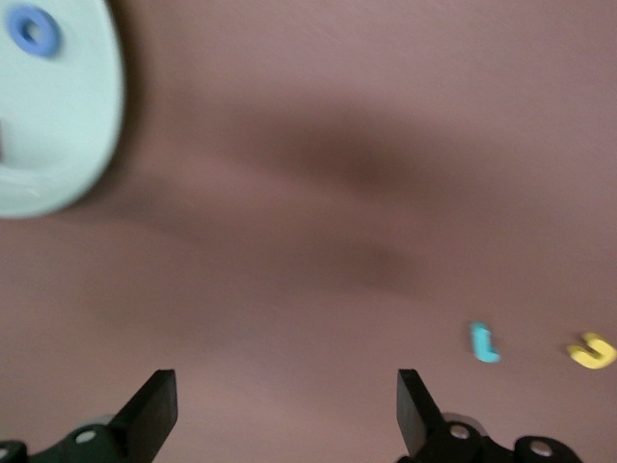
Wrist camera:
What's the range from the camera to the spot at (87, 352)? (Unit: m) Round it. 0.32
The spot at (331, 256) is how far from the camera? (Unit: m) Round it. 0.26
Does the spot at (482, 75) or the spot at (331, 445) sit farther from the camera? spot at (331, 445)
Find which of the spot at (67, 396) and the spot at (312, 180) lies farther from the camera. spot at (67, 396)
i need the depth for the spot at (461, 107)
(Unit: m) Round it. 0.21
